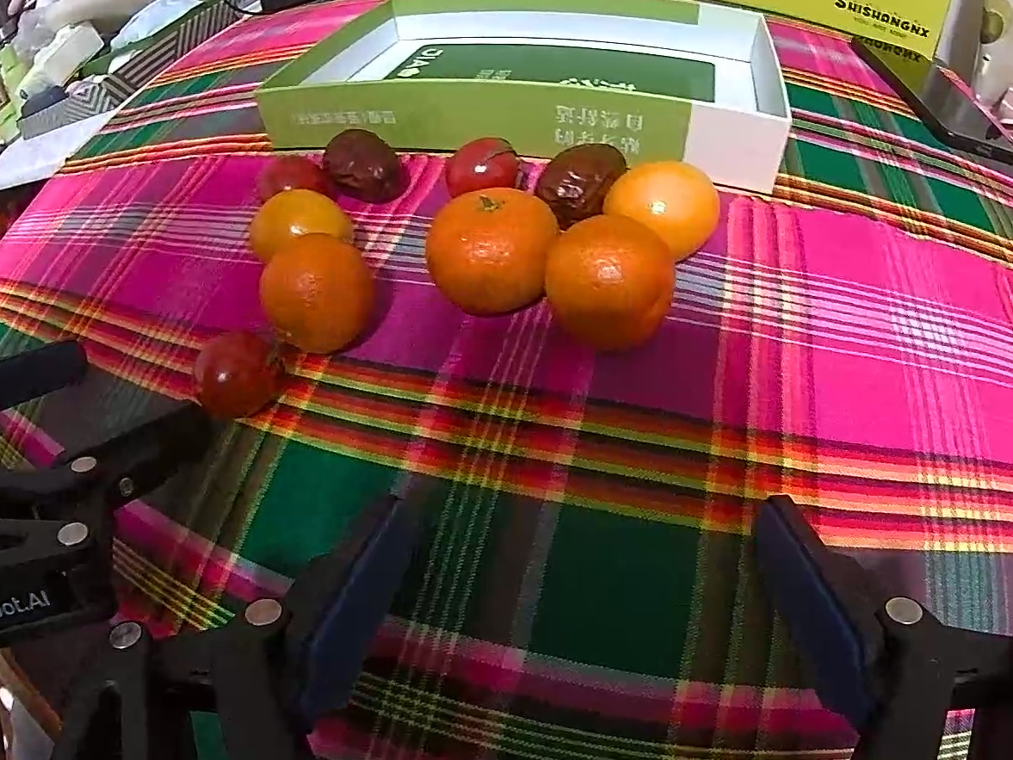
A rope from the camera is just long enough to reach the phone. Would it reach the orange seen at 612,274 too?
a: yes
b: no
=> a
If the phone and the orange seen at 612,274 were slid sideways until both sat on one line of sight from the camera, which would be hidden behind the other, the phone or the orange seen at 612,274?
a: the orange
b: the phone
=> b
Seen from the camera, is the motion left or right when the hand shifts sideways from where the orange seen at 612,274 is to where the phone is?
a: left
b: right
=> b
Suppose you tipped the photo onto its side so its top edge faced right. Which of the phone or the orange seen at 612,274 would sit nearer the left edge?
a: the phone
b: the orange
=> b
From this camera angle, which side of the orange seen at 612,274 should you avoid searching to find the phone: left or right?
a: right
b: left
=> b
